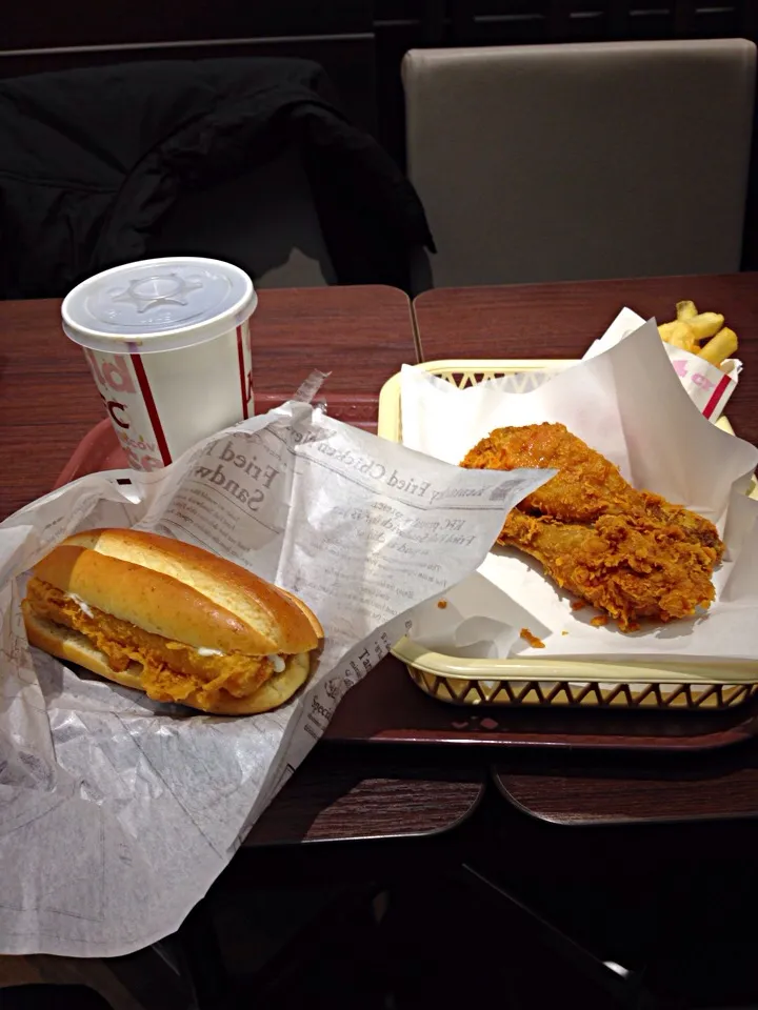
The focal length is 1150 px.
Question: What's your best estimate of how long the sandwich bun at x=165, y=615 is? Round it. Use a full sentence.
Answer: The true length of the sandwich bun at x=165, y=615, not its pixel size, is 5 inches.

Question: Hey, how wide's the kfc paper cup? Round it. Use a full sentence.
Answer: The real width of the kfc paper cup is roughly 3 inches.

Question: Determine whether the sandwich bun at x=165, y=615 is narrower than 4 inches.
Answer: Yes

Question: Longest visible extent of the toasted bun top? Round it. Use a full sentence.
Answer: The physical length of the toasted bun top comes to roughly 5 inches.

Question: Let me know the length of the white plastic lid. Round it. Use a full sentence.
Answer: The span of the white plastic lid along its longest direction is 4 inches.

